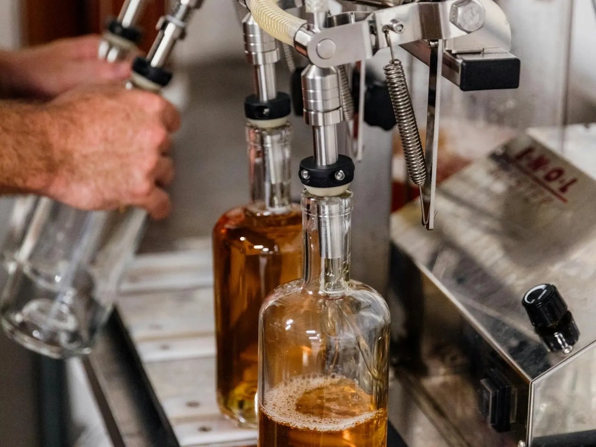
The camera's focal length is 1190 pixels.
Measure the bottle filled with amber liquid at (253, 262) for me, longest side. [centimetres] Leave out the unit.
27.1
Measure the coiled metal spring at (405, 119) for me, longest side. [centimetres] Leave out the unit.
10.4
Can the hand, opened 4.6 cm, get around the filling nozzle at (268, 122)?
yep
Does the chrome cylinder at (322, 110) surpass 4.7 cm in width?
nope
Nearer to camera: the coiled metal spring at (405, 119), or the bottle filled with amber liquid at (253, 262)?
coiled metal spring
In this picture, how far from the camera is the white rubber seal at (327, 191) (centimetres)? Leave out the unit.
81.4
